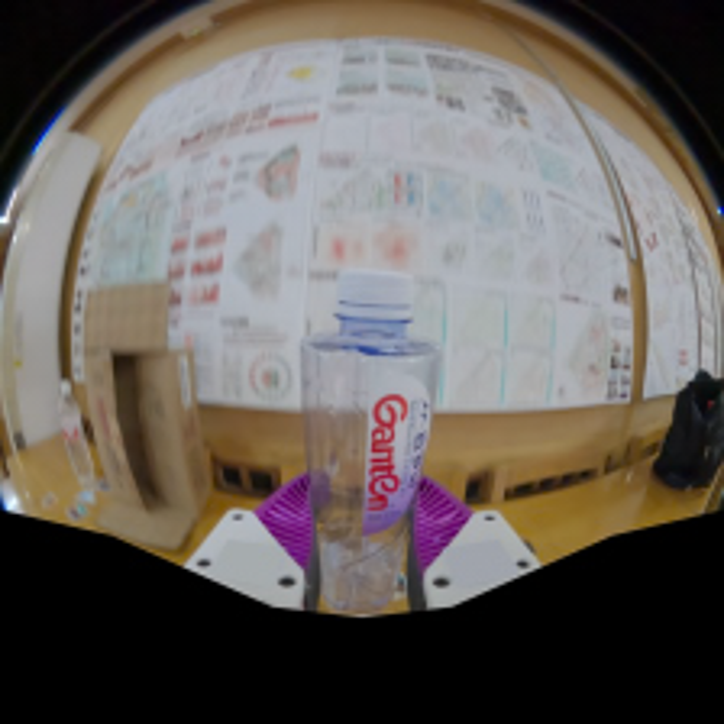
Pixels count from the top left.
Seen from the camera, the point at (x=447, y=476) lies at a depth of 19.8 inches.
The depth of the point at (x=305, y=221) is 18.8 inches.
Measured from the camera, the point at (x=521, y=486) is 20.0 inches away.
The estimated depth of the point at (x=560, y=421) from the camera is 20.5 inches.
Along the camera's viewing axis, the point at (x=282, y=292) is 19.2 inches out.
